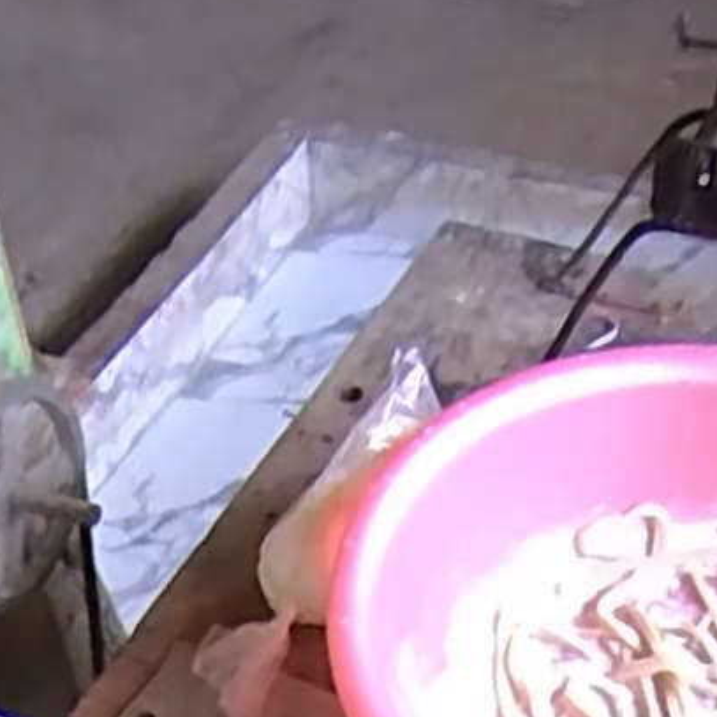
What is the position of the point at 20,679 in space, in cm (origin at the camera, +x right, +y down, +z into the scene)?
(-30.1, 28.8, 120.6)

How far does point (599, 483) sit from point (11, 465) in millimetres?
529

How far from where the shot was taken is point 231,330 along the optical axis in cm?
255.3

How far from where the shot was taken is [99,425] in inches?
86.86

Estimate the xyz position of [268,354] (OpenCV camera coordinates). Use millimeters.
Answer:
(-158, -4, 2429)

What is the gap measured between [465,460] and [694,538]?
0.568ft

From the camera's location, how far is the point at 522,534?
861 mm

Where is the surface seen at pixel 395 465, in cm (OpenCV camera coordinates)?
(2.3, 6.5, 80.1)

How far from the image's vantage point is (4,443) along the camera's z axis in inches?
45.16

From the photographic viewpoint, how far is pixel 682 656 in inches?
30.95

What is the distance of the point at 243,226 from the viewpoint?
2532mm

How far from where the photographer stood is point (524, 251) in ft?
3.85

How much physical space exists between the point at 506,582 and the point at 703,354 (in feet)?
0.66

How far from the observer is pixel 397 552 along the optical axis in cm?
78.7

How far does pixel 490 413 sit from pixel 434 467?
5.3 cm

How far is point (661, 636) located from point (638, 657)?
2.2 centimetres

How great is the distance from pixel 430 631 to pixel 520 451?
135 millimetres

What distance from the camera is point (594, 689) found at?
78.3 cm
